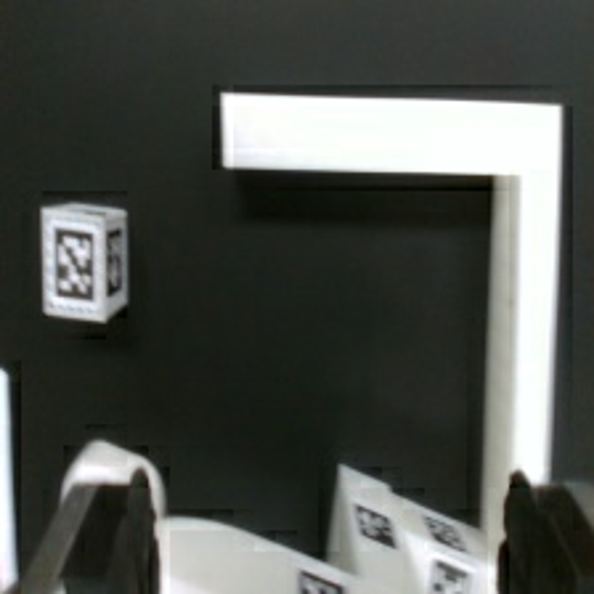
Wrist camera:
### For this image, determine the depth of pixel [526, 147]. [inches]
The depth is 8.3 inches.

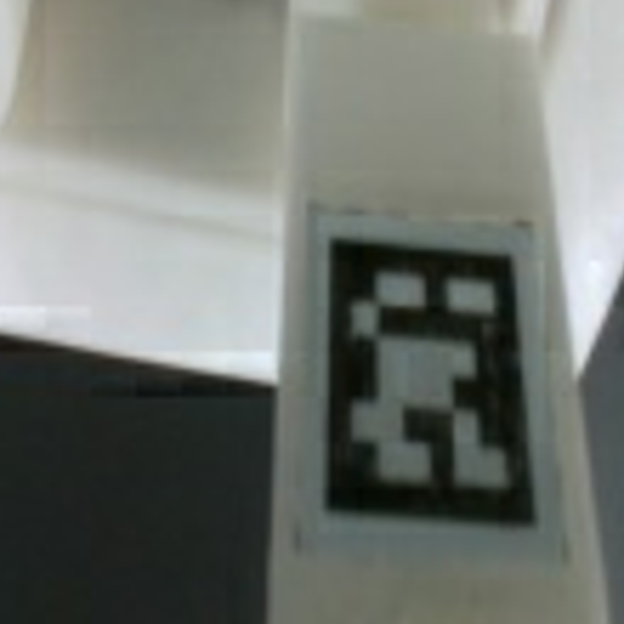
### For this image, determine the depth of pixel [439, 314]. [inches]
The depth is 3.7 inches.

